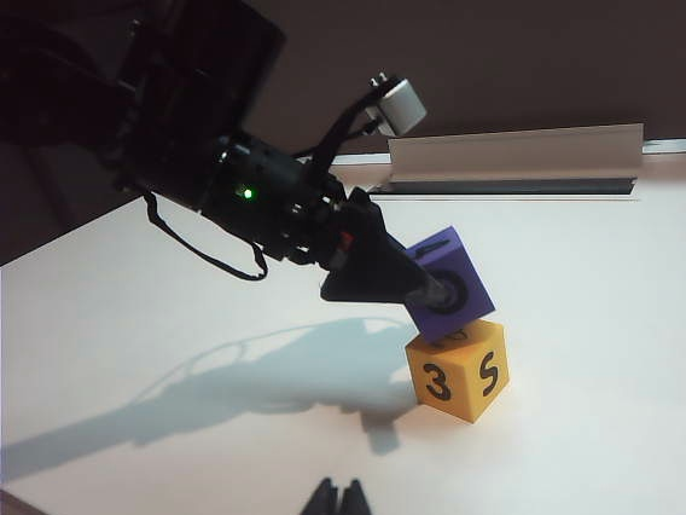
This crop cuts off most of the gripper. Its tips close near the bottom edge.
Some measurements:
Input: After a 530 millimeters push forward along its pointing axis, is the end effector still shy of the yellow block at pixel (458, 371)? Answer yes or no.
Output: No.
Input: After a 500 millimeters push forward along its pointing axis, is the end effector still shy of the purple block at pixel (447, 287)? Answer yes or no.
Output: No.
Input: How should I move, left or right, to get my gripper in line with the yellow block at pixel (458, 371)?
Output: Right.
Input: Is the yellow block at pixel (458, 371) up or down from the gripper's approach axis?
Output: Down.
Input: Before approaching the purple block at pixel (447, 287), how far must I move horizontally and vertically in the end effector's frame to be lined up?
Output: Right: 38 millimeters, down: 99 millimeters.
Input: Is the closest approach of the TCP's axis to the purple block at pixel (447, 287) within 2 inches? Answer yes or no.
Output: No.
